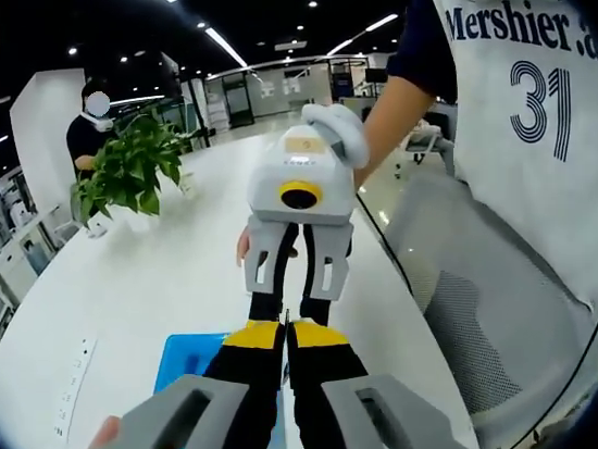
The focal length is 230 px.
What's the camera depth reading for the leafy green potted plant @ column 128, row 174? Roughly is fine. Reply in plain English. 46 centimetres, roughly.
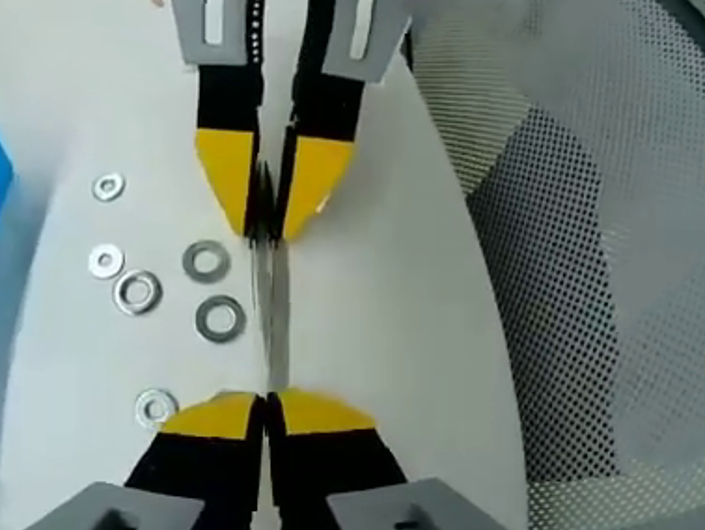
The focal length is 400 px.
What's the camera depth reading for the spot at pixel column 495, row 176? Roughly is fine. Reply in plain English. 23 centimetres, roughly.
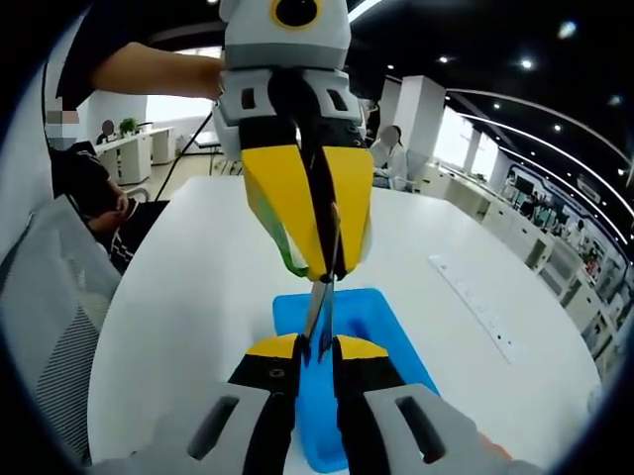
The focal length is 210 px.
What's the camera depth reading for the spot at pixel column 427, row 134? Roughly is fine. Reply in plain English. 345 centimetres, roughly.
